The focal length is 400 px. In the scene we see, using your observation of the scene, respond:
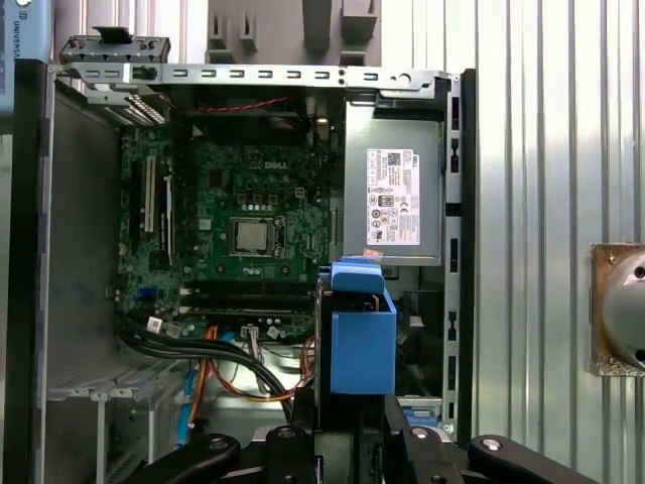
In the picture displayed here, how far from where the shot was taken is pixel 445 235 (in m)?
0.312

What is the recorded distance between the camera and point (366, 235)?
12.59 inches

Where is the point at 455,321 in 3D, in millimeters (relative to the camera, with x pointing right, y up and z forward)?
(103, -58, 309)

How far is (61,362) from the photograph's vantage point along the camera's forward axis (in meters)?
0.361

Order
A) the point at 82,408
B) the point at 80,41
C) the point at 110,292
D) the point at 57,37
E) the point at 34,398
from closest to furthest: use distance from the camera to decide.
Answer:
the point at 34,398 → the point at 80,41 → the point at 82,408 → the point at 110,292 → the point at 57,37

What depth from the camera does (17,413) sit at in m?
0.299

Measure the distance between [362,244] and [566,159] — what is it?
329 millimetres

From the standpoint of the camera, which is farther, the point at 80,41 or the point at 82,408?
the point at 82,408

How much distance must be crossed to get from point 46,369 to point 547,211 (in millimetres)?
550

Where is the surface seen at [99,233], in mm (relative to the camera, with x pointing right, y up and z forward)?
(-238, 15, 421)

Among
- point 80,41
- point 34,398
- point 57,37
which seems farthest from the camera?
point 57,37

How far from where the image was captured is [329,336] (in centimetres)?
13.0

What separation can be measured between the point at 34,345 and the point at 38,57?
32.9 cm

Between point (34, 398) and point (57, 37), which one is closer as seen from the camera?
point (34, 398)

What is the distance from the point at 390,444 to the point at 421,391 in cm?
24.2

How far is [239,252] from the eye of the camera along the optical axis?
17.86 inches

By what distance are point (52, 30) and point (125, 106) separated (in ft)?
0.640

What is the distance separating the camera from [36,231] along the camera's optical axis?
11.99 inches

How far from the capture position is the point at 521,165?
482mm

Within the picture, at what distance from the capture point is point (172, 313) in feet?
1.480

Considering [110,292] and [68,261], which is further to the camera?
[110,292]

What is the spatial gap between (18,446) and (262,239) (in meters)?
0.275

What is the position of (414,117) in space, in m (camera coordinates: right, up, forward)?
(0.074, 0.105, 0.321)
